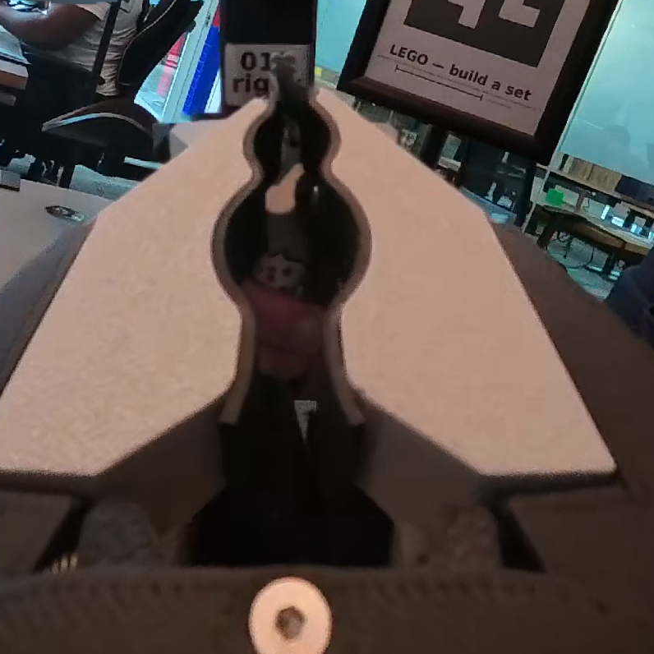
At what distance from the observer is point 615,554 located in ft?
0.213

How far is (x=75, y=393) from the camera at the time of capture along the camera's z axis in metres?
0.073

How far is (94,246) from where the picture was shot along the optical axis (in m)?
0.089

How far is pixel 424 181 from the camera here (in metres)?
0.102

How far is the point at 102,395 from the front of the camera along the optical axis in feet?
0.241

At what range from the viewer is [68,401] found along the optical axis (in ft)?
0.239

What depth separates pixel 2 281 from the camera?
427 mm

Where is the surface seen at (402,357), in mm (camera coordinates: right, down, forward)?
(8, 2, 78)

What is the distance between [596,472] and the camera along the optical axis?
2.77 inches

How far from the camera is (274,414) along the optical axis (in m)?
0.284
